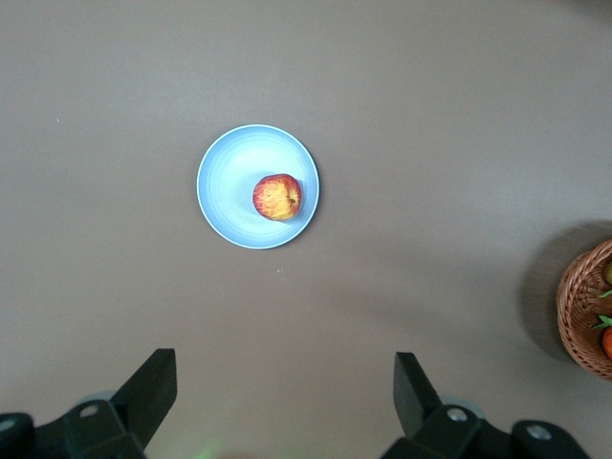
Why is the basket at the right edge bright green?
It's brown, not green.
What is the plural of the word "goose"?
The plural of "goose" is "geese".
Please give distance of the pale blue plate at [224, 196] from the surface at [124, 404].
About 52.6 cm.
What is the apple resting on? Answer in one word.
Plate
Give me the range from the camera to the pale blue plate at [224, 196].
About 62.0 cm.
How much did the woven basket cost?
The photo doesn't show what the basket cost, so I can't tell.
